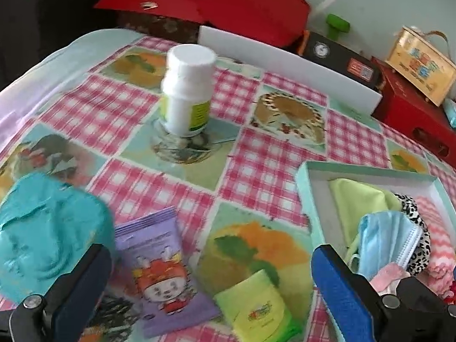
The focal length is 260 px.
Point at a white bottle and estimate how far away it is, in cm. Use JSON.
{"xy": [190, 63], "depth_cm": 24.0}
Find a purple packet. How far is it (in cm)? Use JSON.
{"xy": [147, 242], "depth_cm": 21.3}
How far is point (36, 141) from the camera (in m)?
0.26
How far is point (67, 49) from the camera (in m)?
0.40
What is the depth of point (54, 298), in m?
0.07
